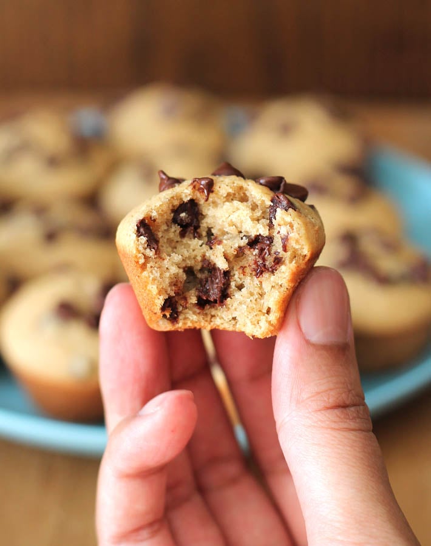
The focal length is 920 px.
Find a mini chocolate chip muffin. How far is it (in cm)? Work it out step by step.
Location: (220, 251)
Endpoints: (125, 269), (322, 233)
Size in pixels = √((322 - 125)² + (269 - 233)²) = 200 px
True size ≈ 4.4 cm
Distance from the camera = focal length × true size / size in pixels = 920 × 4.4 / 200 = 20.2 cm
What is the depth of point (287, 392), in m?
0.19
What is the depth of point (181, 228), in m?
0.21
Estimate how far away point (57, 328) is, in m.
0.29
